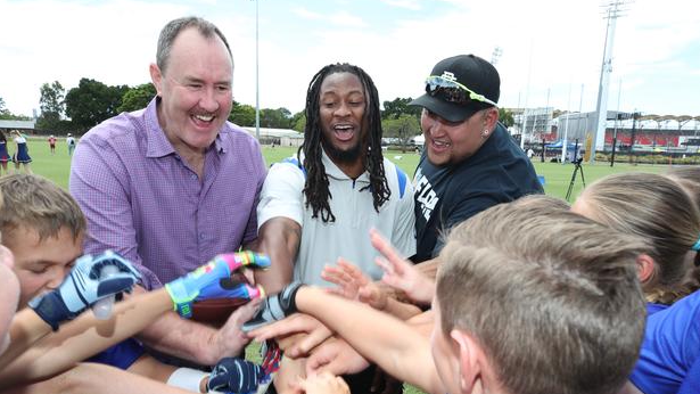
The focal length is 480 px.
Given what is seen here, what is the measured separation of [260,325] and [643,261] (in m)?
1.66

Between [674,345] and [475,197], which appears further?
[475,197]

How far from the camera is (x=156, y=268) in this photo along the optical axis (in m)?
2.73

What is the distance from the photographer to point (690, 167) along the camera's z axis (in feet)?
7.91

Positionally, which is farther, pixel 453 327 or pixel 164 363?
pixel 164 363

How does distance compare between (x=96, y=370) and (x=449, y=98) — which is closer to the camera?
(x=96, y=370)

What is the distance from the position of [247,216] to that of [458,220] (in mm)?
1282

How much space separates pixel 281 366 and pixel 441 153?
69.1 inches

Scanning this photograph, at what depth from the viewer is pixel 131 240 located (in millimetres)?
2526

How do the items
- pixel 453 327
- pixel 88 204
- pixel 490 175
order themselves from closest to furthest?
pixel 453 327, pixel 88 204, pixel 490 175

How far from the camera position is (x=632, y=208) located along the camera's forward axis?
200 cm

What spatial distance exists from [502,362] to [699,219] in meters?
1.41

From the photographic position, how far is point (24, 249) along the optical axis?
204cm

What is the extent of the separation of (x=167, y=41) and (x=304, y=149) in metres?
0.99

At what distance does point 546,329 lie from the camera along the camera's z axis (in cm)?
114

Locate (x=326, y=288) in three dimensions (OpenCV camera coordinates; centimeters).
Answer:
(-11, 44, 229)

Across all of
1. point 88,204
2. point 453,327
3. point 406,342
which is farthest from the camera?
point 88,204

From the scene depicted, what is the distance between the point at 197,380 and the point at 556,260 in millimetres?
2075

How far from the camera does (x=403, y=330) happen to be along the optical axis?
204 centimetres

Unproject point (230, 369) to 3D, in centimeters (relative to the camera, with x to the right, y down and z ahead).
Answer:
(-55, 80, 222)

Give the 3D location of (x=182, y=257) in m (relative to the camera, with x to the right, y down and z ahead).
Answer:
(-0.96, 0.35, 2.77)

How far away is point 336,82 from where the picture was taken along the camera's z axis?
9.40 ft

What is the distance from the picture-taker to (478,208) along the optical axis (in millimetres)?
2827
